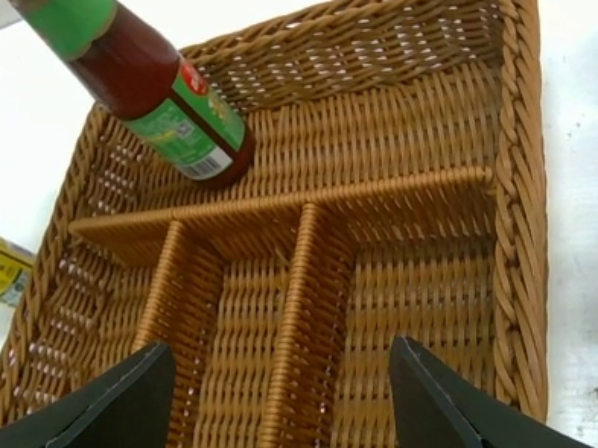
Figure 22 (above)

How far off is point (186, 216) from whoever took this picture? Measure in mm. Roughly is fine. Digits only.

323

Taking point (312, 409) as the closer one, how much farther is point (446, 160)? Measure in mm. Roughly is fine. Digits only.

58

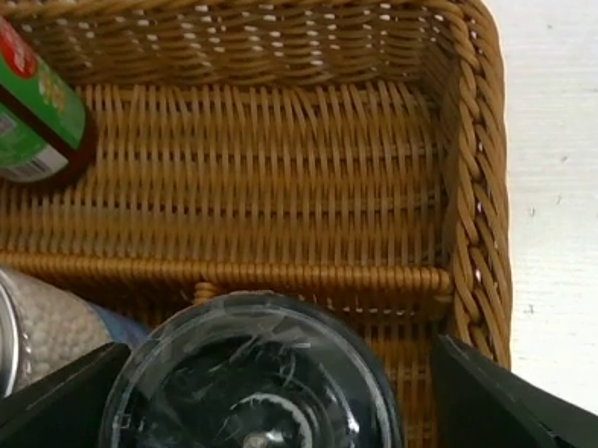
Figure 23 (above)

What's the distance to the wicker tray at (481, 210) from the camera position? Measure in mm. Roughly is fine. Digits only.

207

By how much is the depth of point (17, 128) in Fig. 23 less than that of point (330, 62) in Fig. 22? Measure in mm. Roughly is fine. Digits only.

125

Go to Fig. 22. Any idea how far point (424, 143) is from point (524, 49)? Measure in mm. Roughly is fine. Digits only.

82

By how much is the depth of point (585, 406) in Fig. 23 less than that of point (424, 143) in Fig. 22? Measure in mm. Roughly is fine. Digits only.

102

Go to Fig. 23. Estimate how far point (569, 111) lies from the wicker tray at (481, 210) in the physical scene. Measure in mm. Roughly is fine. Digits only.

109

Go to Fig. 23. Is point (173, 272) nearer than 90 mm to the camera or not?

no

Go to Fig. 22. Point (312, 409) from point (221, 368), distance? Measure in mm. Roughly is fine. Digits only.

80

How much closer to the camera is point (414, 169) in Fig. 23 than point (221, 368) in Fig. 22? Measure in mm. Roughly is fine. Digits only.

58

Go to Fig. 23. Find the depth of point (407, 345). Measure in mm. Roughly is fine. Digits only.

246

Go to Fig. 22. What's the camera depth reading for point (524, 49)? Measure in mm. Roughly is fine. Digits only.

268

